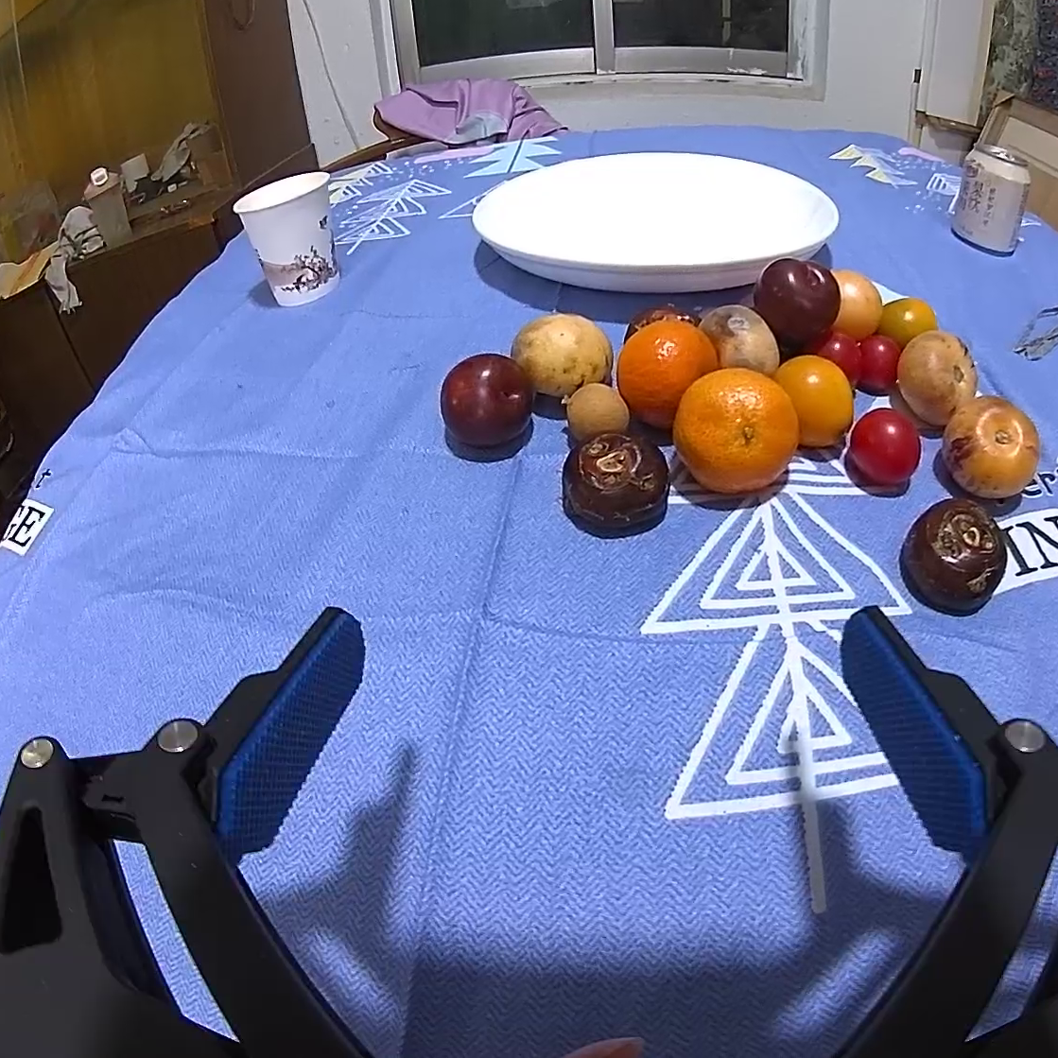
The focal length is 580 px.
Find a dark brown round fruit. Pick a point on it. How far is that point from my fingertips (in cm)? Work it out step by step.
Where the fingertips would meet: at (600, 604), depth: about 13.1 cm
Dark brown round fruit: at (486, 394), depth: about 23.2 cm
Ahead = object depth - fingertip depth = 23.2 - 13.1 = 10.1 cm
Right of the fingertips: about -4.6 cm
Down from the fingertips: about -5.8 cm
Total distance = sqrt(ahead^2 + right^2 + down^2) = sqrt(10.1^2 + (-4.6)^2 + (-5.8)^2) = 12.5 cm
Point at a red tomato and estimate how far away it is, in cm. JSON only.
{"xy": [885, 441], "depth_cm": 21.0}
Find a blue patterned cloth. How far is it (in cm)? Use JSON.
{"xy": [601, 795], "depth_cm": 13.9}
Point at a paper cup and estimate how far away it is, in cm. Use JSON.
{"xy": [286, 228], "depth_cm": 33.0}
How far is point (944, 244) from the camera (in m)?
0.42
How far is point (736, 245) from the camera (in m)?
0.38
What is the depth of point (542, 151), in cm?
60.0
